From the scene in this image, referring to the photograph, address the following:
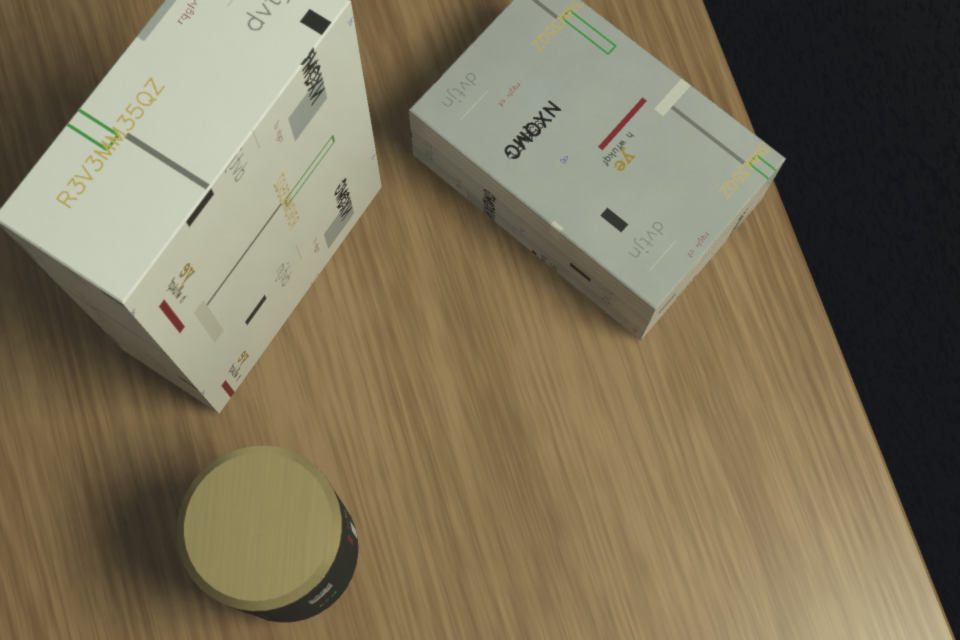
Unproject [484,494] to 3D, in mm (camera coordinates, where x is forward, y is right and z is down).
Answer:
(739, 2, 92)

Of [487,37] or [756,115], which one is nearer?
[487,37]

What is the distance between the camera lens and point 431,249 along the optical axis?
0.774m

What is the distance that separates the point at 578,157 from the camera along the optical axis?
2.362 ft

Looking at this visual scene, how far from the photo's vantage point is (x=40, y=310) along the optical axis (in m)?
0.763

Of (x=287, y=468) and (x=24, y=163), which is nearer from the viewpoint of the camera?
(x=287, y=468)

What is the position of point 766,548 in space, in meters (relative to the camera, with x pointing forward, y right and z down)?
(0.733, 0.150, 0.120)

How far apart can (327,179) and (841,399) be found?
30.0cm

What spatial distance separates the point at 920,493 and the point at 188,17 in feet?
2.584

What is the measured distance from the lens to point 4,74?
799mm

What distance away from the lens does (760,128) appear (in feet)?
4.123

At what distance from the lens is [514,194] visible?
71.5cm

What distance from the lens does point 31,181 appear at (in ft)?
1.808

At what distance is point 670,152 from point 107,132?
29.7cm

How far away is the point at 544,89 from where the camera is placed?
2.394 ft

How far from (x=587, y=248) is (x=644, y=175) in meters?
0.050
